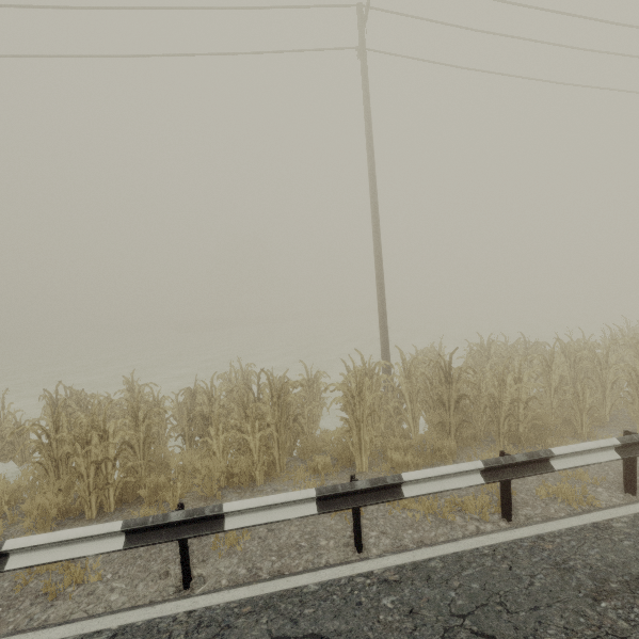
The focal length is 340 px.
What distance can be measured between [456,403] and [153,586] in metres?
5.52

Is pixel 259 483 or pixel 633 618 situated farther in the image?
pixel 259 483

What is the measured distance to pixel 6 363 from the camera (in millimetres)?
32636

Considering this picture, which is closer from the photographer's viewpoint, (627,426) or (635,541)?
(635,541)

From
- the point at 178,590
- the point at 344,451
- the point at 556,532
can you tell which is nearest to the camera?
the point at 178,590

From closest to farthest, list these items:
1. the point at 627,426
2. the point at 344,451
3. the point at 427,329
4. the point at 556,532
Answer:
1. the point at 556,532
2. the point at 344,451
3. the point at 627,426
4. the point at 427,329

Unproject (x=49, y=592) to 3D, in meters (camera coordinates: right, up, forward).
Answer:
(-2.94, -2.98, 3.64)

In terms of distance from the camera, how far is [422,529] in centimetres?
440

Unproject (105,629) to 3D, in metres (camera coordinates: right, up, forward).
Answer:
(-2.01, -2.91, 3.12)

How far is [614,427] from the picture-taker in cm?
721

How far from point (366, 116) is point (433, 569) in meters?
11.5

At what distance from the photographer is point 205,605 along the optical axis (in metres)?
3.31

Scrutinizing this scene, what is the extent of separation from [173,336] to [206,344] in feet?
49.7

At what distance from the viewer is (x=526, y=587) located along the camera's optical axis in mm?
3231

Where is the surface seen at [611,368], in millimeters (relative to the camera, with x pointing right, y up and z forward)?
(6360, -1088, 7438)

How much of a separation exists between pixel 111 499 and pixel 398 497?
14.9 feet

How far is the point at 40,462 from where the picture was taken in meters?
5.23

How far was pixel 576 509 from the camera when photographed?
4.57 m

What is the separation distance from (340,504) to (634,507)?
3.87 meters

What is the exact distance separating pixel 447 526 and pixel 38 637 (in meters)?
4.49

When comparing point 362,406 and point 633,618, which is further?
point 362,406
